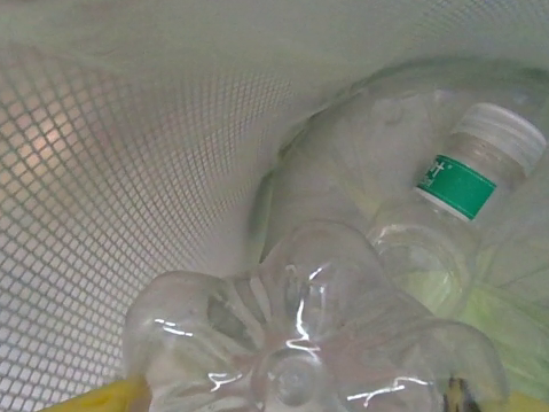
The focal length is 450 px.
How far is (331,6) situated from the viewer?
254 millimetres

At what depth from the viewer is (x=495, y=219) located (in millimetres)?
239

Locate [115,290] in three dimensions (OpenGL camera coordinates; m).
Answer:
(-0.104, -0.056, -0.295)

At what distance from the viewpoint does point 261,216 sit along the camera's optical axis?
27.1 centimetres

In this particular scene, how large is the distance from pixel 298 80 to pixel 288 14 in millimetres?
37

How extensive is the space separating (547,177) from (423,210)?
6.6 cm

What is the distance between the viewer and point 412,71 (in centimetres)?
24.7

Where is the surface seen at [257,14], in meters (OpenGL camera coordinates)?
(-0.010, 0.108, -0.263)

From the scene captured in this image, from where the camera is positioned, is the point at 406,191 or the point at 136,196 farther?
the point at 136,196

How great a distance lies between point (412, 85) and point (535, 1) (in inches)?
2.83

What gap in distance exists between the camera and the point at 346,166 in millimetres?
258

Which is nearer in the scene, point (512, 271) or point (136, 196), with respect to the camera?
point (512, 271)

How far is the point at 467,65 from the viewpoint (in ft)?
0.79

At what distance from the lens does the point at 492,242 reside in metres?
0.24

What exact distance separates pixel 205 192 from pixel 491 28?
0.18 meters

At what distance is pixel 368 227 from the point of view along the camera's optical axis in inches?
10.12

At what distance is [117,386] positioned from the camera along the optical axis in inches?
3.35

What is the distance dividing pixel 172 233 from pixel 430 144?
0.16 m

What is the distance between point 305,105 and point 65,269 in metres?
0.19

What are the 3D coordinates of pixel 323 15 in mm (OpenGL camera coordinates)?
(28, 105, -255)
